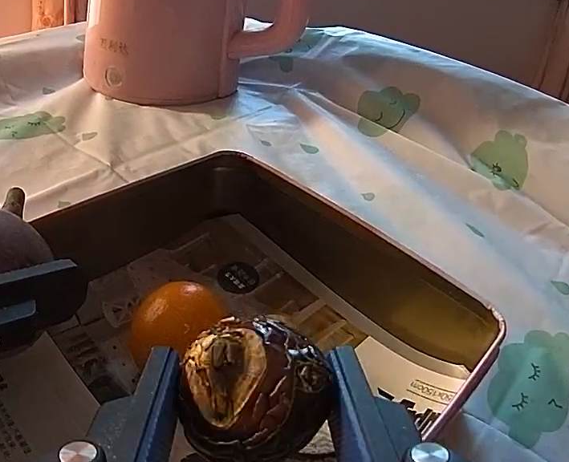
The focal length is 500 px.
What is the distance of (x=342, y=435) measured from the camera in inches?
3.68

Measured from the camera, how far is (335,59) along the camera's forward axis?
15.63 inches

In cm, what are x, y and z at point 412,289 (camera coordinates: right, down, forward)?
(5.0, 2.3, 18.9)

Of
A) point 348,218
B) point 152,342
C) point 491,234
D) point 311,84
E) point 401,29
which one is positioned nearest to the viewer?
point 152,342

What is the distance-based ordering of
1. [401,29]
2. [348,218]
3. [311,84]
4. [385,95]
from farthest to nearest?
[401,29] → [311,84] → [385,95] → [348,218]

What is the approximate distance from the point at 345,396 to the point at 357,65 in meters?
0.342

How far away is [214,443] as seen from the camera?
3.82 inches

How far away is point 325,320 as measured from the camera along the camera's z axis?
0.694 ft

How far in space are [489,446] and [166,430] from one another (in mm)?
134

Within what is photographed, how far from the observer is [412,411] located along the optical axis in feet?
0.562

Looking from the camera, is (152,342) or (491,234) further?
(491,234)

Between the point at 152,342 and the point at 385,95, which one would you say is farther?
the point at 385,95

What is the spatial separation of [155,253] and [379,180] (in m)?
0.152

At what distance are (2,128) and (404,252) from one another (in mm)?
293

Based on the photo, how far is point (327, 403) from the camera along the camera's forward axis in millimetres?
102

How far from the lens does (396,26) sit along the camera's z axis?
1.453m

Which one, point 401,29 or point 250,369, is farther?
point 401,29

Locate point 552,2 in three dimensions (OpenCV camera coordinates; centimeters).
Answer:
(123.2, -102.3, 182.1)

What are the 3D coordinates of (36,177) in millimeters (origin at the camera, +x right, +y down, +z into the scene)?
(-148, -32, 267)

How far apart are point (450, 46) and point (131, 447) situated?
71.70 inches

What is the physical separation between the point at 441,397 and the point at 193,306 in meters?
0.099

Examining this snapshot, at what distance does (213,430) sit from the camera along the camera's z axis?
97 millimetres

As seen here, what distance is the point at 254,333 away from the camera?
0.106 m
